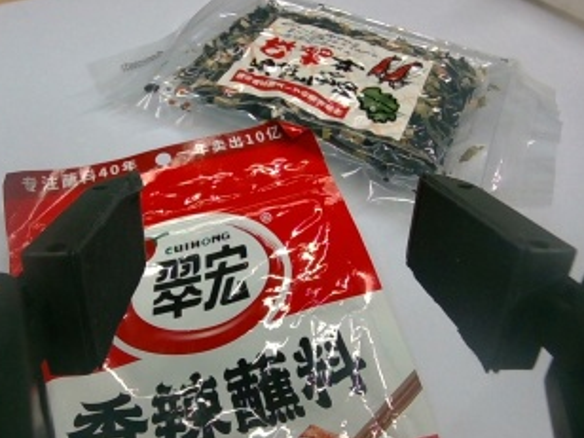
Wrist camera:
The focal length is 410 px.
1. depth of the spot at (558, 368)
74 mm.
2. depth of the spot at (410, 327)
189 mm.
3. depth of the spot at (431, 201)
103 mm.
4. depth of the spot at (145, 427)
143 mm.
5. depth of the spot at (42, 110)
248 mm.
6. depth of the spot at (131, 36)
308 mm.
